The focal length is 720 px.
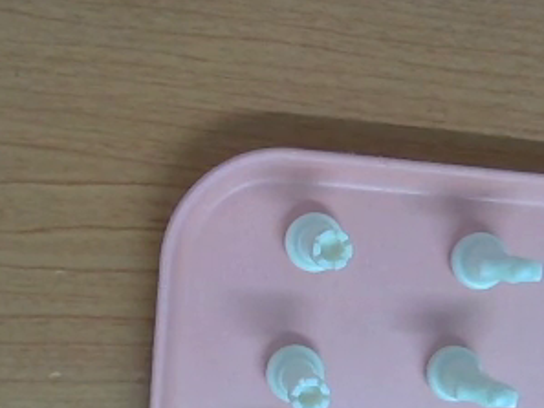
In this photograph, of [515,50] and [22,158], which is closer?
[22,158]

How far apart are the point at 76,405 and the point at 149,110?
0.09 meters

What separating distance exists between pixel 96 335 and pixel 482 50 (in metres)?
0.15

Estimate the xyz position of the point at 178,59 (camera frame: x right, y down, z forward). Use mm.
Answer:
(-27, -42, 214)

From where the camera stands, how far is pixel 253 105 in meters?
0.22

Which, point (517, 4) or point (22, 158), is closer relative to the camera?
point (22, 158)

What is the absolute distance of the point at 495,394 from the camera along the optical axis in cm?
20.0

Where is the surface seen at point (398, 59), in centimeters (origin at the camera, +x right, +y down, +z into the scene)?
(3.9, -4.4, 22.4)

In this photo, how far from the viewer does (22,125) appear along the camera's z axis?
208mm

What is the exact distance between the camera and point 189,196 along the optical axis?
202 mm

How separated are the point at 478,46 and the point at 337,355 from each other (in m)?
0.11

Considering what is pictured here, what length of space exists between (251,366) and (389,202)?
0.217 feet

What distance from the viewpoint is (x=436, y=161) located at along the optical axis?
0.23 metres

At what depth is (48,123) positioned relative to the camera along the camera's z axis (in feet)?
0.69

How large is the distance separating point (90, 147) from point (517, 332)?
0.15 metres

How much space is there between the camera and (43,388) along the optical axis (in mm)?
211

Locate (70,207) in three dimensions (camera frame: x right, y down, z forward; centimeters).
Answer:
(-5.9, 0.1, 21.1)

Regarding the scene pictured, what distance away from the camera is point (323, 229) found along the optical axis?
0.21 m

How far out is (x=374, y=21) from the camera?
22.3 cm

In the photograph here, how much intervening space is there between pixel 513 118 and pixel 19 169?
153mm
